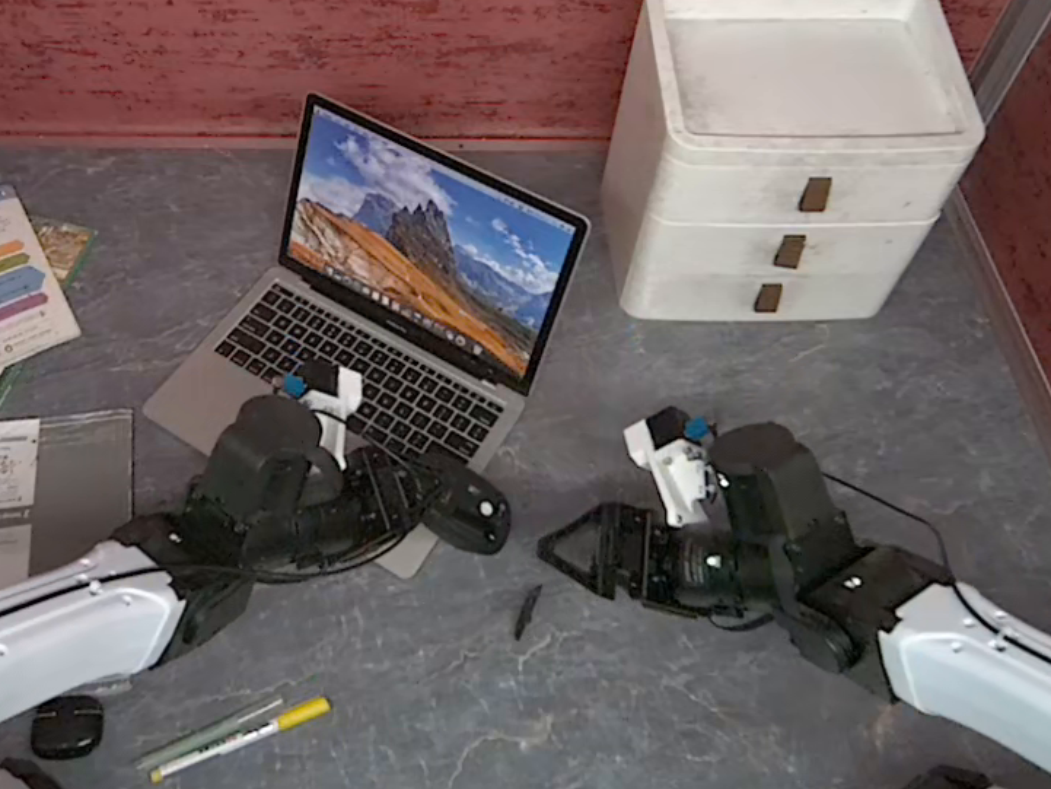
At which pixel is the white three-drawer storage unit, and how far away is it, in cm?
(789, 146), 89.9 cm
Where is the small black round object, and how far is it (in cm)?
(64, 727), 81.1 cm
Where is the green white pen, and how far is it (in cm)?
(238, 719), 81.9 cm
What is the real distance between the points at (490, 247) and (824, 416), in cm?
36.8
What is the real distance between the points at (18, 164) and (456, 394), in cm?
58.5
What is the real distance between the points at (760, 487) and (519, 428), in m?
0.339
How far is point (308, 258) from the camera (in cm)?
108.5
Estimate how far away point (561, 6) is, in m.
1.123
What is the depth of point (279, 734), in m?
0.820
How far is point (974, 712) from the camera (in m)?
0.562
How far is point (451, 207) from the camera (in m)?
0.971
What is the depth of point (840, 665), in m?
0.621
